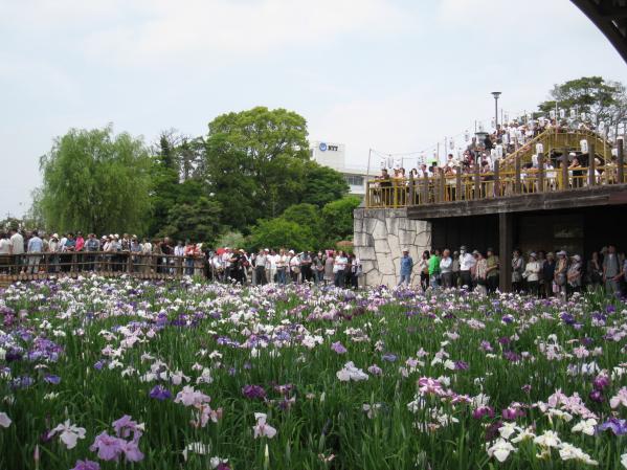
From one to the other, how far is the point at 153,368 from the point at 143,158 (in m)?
45.1

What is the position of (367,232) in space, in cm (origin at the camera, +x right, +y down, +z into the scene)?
(184, -7, 2333)

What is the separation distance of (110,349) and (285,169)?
52675 millimetres

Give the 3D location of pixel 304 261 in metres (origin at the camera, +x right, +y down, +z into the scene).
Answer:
(-0.34, 0.95, 25.13)

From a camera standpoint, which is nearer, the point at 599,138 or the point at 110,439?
the point at 110,439

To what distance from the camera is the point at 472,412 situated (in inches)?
128

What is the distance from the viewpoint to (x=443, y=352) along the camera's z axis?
4.73 meters

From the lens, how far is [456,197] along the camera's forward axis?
63.8ft

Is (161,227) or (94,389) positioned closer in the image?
(94,389)

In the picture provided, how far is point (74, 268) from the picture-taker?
20.0 meters

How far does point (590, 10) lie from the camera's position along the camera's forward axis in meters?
8.86

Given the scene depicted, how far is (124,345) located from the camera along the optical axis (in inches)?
191

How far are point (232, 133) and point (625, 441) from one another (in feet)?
184

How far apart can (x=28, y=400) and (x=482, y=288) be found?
12.7 m

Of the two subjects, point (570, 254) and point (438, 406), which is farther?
point (570, 254)

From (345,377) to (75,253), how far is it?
17786mm

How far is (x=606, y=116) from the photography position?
1930 inches

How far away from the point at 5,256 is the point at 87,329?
46.7ft

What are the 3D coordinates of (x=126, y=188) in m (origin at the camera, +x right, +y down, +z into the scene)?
(-11.94, -2.94, 44.07)

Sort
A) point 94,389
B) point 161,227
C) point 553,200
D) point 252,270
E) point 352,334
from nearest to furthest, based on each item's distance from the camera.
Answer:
point 94,389 → point 352,334 → point 553,200 → point 252,270 → point 161,227

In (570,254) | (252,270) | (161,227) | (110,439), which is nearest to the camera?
(110,439)

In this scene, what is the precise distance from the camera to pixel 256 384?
13.5 ft

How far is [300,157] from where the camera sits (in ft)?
193
